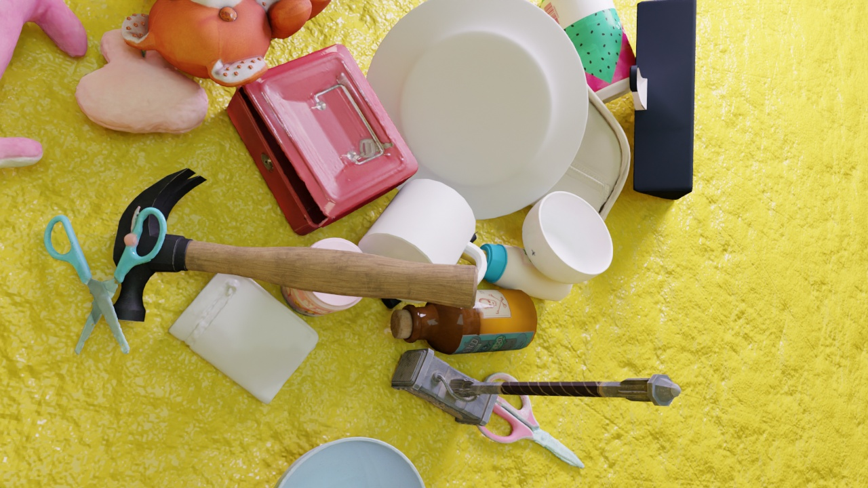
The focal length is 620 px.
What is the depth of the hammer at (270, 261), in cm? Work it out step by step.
Opposite edges: (121, 284), (475, 268)
Real size across the line of sight ≈ 30.2 cm
Size in the image = sqrt((475 - 121)^2 + (284 - 268)^2) = 354 px
Distance = focal length * real size / size in the image = 620 * 30.2 / 354 = 52.9 cm
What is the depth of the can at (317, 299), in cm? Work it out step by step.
Opposite edges: (283, 297), (361, 297)
Real size across the line of sight ≈ 7.4 cm
Size in the image = 361 - 283 = 78 px
Distance = focal length * real size / size in the image = 620 * 7.4 / 78 = 58.8 cm
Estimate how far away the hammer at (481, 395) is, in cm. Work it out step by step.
Opposite edges: (393, 373), (669, 404)
Real size across the line of sight ≈ 23.5 cm
Size in the image = sqrt((669 - 393)^2 + (404 - 373)^2) = 278 px
Distance = focal length * real size / size in the image = 620 * 23.5 / 278 = 52.4 cm
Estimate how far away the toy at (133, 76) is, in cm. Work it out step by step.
Opposite edges: (100, 47), (206, 114)
Real size across the line of sight ≈ 11.3 cm
Size in the image = sqrt((206 - 100)^2 + (114 - 47)^2) = 125 px
Distance = focal length * real size / size in the image = 620 * 11.3 / 125 = 56.0 cm
